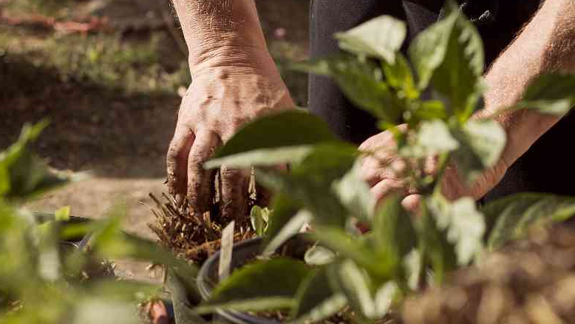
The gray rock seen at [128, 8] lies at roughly 293.0 cm from the camera.
